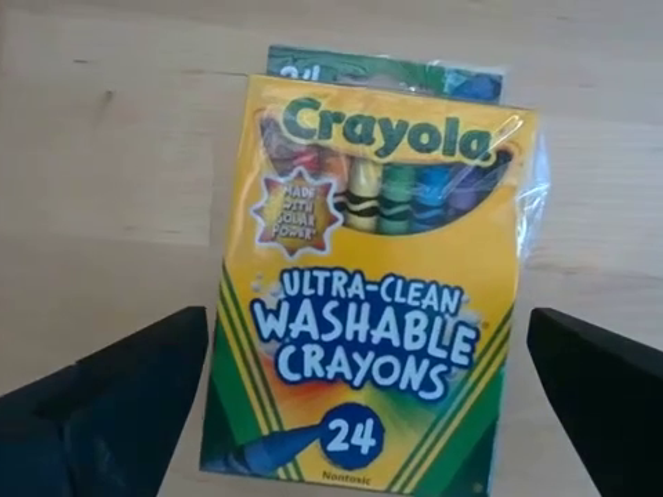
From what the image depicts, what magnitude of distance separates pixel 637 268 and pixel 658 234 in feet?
0.04

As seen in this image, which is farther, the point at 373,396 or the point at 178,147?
the point at 178,147

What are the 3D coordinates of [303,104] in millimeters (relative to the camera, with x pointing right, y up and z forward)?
(-7, 35, 110)

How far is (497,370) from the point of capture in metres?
0.11

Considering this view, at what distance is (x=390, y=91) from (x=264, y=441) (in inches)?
3.57

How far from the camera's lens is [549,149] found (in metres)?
0.14

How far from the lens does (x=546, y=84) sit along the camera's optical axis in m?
0.14

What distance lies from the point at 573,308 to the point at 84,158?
157mm

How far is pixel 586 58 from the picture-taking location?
13.7 cm

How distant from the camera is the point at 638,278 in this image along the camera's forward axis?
136mm

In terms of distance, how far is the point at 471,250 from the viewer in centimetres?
11.0

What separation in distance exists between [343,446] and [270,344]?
0.100 ft

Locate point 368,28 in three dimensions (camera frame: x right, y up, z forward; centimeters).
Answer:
(1.1, 6.8, 13.7)

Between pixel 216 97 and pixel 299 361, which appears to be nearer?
pixel 299 361

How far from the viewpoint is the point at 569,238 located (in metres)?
0.14

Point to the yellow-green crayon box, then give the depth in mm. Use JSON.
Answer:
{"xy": [370, 283], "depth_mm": 109}

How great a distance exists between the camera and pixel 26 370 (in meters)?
0.14
